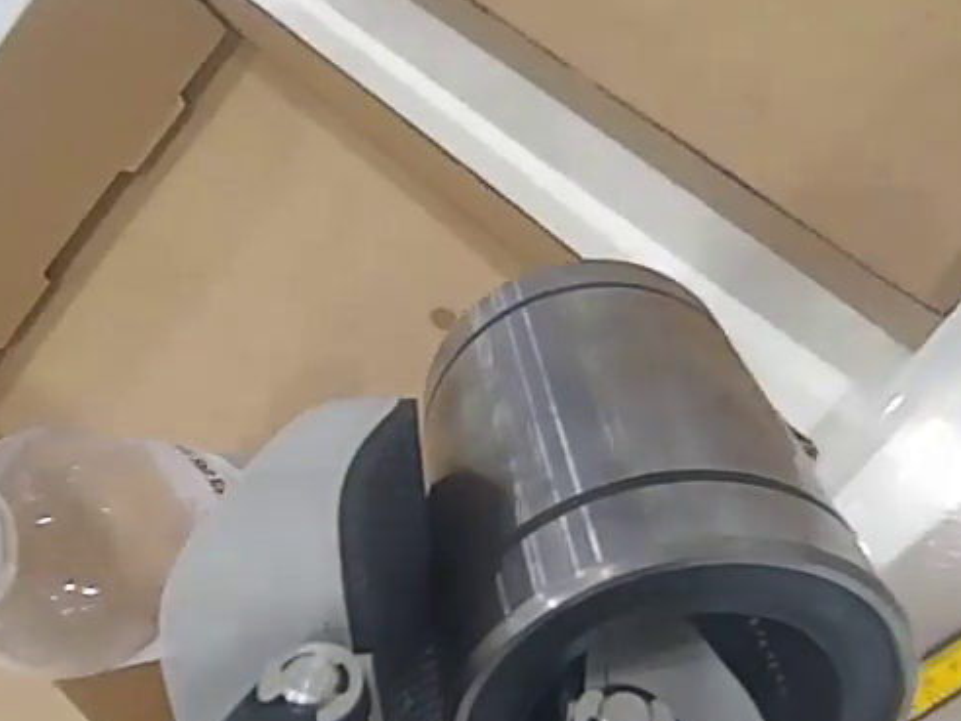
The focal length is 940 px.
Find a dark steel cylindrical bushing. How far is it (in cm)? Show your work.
Location: (614, 469)
Endpoints: (438, 577), (833, 511)
Size in pixels = √((833 − 438)² + (577 − 511)²) = 400 px
Real size ≈ 4.8 cm
Depth = focal length × real size / size in pixels = 940 × 4.8 / 400 = 11.3 cm
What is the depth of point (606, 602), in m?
0.101
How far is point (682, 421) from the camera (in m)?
0.114
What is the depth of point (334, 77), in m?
0.315
